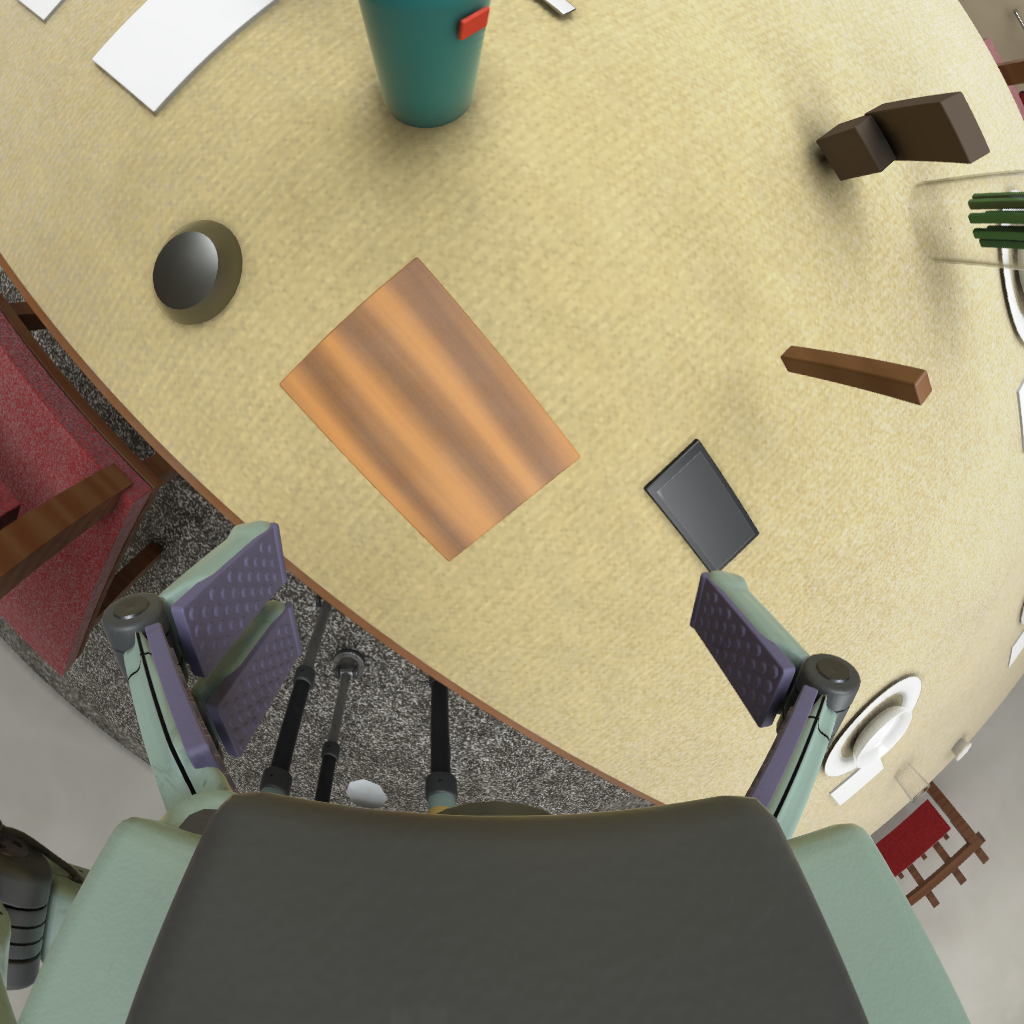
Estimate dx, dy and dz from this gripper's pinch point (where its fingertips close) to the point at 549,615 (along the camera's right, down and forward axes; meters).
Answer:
(0.040, 0.071, 0.294)

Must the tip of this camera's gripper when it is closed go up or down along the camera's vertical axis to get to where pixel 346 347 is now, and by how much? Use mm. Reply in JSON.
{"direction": "up", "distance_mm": 144}

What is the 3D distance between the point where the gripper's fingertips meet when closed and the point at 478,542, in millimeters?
257

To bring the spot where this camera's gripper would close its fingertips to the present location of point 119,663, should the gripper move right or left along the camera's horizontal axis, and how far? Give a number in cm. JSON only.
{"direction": "left", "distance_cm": 7.3}

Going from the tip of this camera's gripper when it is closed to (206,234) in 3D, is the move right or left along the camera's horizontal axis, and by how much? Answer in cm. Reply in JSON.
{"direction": "left", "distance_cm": 21.5}

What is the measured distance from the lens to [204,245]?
24.8 cm

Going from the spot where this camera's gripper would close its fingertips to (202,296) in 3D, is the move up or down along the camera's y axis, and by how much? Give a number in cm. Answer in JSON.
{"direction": "up", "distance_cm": 18.0}

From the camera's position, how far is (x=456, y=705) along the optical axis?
1.42 meters

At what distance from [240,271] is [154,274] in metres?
0.07

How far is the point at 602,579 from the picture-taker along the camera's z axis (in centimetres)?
41.8

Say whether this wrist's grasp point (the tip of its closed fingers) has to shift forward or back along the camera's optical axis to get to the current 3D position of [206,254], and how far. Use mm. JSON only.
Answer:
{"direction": "forward", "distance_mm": 120}

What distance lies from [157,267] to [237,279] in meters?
0.07

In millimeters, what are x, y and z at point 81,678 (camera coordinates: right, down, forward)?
(-1690, 654, 1209)

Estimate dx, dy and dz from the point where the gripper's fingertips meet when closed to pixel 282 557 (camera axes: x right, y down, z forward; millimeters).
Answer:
(-59, -12, -9)

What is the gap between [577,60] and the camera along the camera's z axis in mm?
245

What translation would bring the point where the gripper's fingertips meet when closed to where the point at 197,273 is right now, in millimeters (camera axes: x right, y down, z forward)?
(-220, -195, 123)

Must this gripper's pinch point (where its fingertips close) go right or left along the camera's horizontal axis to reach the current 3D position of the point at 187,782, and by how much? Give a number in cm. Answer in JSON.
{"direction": "left", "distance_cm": 3.7}

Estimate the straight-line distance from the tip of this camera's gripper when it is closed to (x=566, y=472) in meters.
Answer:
0.26

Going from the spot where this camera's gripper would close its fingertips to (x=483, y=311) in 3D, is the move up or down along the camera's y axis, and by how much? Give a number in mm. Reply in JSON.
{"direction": "up", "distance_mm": 170}

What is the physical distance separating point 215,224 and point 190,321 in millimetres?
77
